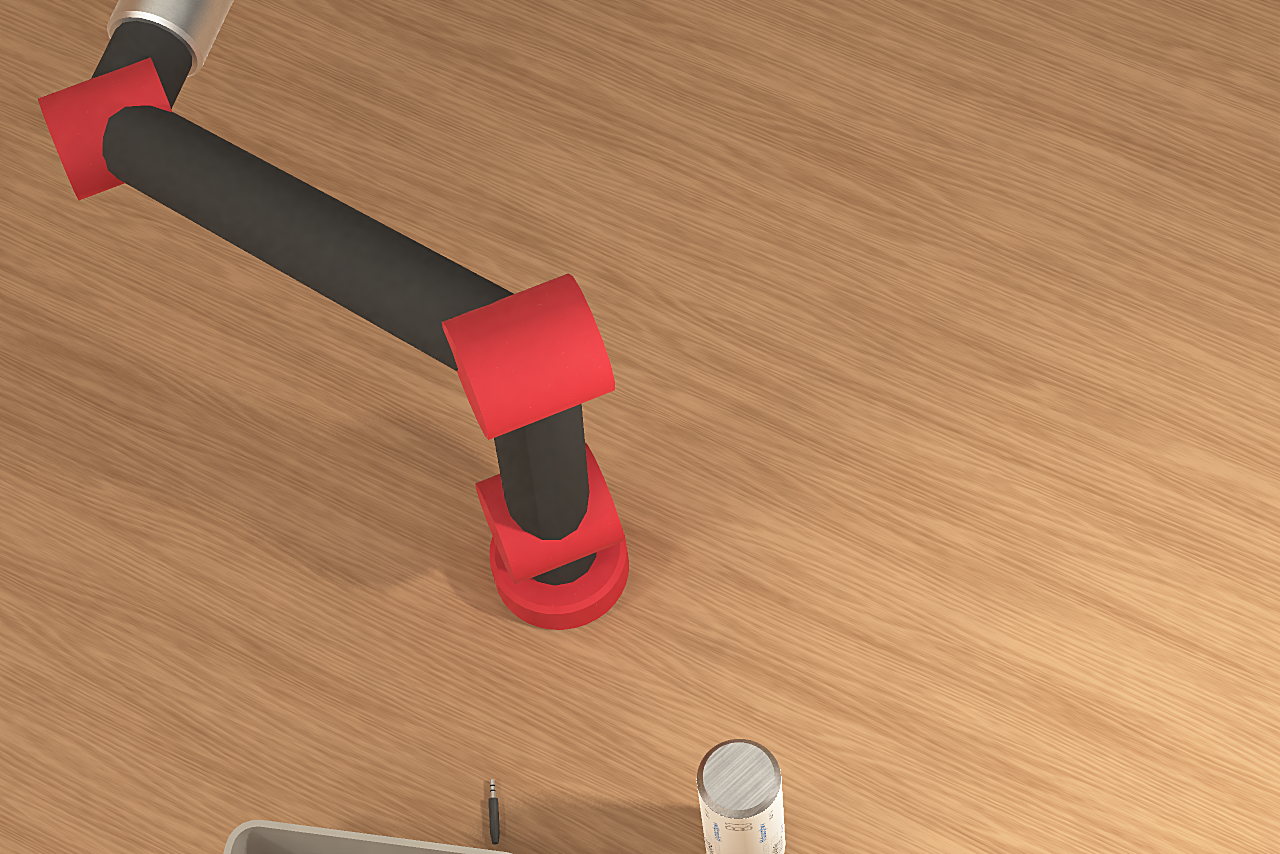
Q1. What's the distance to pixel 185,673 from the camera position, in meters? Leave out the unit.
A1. 1.95

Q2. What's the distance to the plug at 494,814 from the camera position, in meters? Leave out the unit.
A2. 1.88

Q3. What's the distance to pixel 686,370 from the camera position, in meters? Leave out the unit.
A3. 2.04

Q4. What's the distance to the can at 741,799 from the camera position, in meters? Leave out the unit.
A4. 1.74

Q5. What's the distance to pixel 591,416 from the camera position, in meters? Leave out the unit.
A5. 2.03

